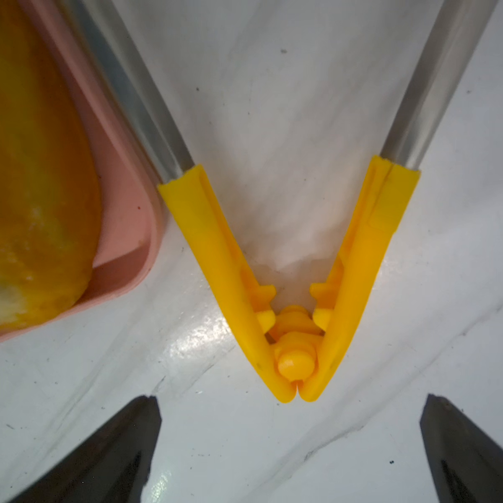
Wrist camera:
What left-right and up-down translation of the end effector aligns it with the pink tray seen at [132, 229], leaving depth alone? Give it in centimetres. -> 6.7 centimetres left, 4.3 centimetres up
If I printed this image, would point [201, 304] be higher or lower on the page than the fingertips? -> higher
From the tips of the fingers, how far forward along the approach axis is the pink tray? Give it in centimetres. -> 4.5 centimetres
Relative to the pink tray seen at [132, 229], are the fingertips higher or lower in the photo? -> lower
